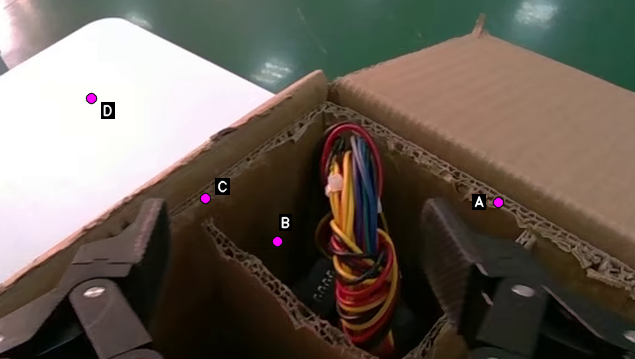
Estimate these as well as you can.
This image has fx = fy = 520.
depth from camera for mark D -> Mark D sits about 68.9 cm away.
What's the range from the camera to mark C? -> Its depth is about 21.6 cm.
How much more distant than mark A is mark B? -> The gap is 6.0 cm.
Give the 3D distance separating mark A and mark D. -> Estimated: 62.8 cm.
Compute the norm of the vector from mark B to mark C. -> Roughly 6.2 cm in a straight line.
